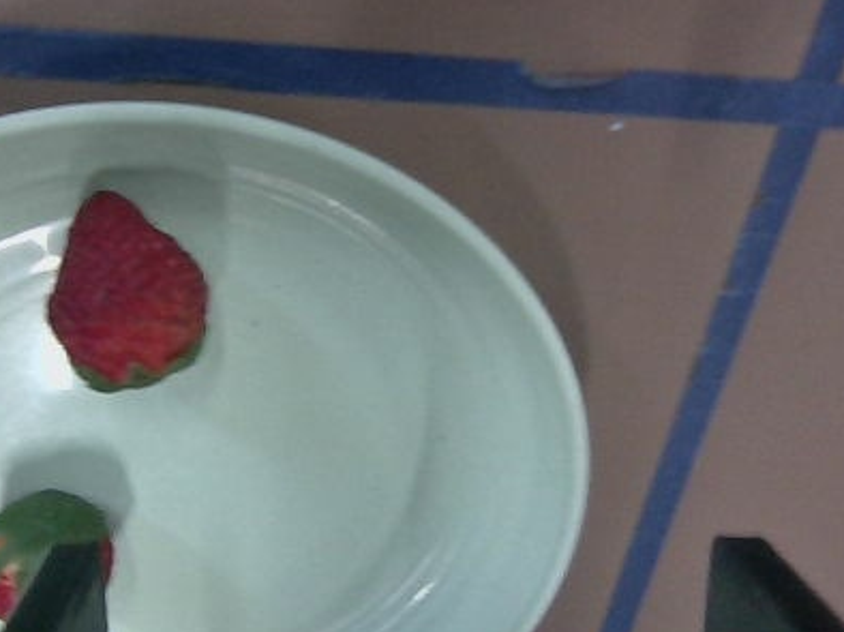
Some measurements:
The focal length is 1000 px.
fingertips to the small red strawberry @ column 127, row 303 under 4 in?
Yes.
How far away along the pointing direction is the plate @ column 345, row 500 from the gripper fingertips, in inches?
Around 3.3 in forward.
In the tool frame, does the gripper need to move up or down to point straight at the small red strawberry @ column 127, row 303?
Go up.
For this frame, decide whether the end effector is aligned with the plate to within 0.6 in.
No.
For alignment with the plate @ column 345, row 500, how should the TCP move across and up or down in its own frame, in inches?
The gripper should go 0.4 in left and 1.0 in down.
